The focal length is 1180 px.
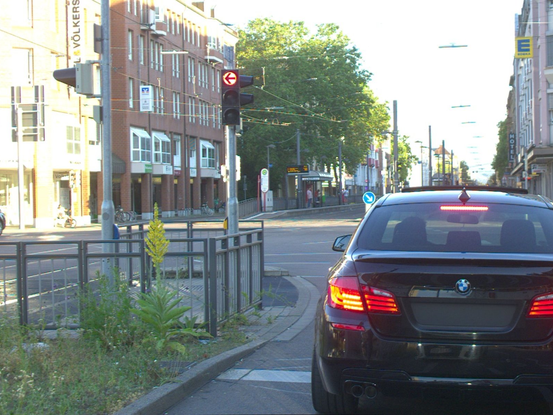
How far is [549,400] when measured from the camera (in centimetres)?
646

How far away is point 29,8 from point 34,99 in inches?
280

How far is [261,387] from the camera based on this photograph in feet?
29.3

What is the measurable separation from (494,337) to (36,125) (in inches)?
2265

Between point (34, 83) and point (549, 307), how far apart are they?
61.1 meters

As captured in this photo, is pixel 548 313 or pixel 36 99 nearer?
pixel 548 313

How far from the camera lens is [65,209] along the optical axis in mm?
66406

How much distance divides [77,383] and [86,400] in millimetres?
645

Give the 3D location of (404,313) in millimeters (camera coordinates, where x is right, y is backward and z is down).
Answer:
(720, -6638, 589)

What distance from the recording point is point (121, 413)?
24.5 feet

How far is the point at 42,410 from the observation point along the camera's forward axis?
306 inches

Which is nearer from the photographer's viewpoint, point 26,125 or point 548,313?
point 548,313

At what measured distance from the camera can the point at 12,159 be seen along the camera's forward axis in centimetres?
6370

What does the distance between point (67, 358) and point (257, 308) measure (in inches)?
110

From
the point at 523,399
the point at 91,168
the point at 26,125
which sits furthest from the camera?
the point at 91,168

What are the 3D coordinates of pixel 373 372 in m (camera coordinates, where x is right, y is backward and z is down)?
(0.54, -6.61, 0.92)

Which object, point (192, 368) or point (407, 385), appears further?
point (192, 368)

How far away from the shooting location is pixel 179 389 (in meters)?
8.18

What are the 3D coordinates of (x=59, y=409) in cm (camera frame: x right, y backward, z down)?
(-143, -783, 133)

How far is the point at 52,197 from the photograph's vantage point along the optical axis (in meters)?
65.7

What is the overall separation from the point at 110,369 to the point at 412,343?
344 cm

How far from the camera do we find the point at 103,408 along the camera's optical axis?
302 inches

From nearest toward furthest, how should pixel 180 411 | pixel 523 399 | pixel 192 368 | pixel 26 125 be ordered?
pixel 523 399 → pixel 180 411 → pixel 192 368 → pixel 26 125
